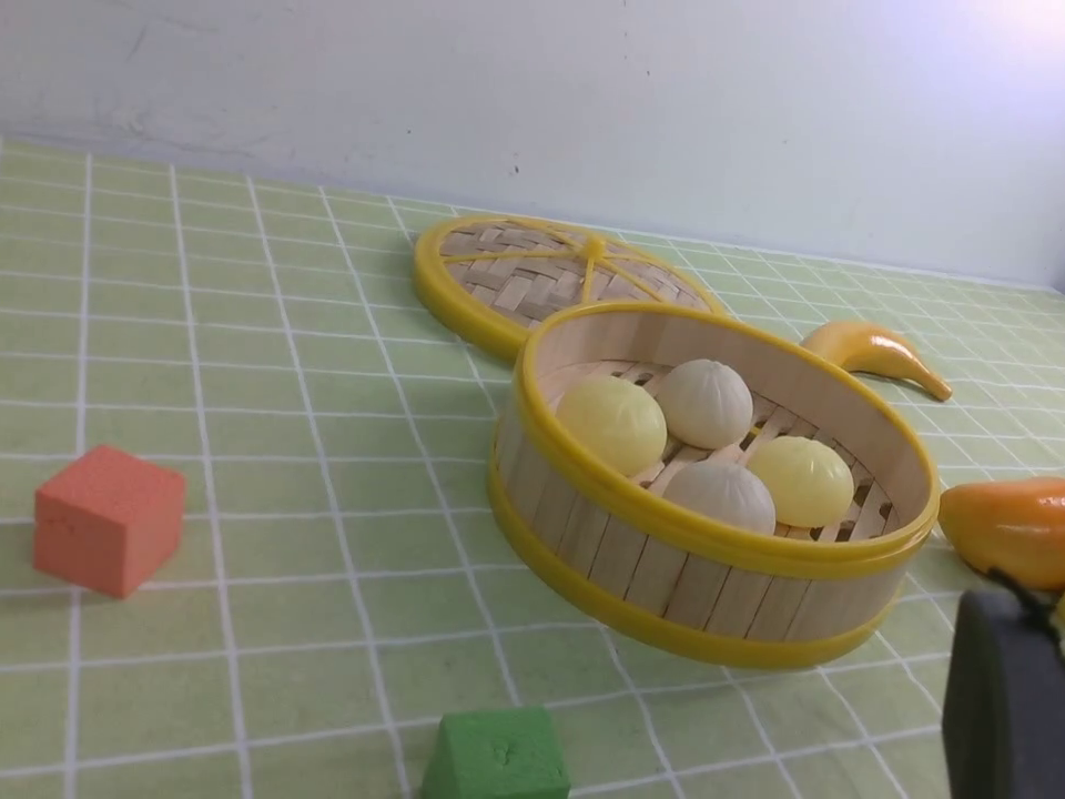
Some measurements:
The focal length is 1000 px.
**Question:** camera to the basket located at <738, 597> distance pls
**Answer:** 16.5 in or so.

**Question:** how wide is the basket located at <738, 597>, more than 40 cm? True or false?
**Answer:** false

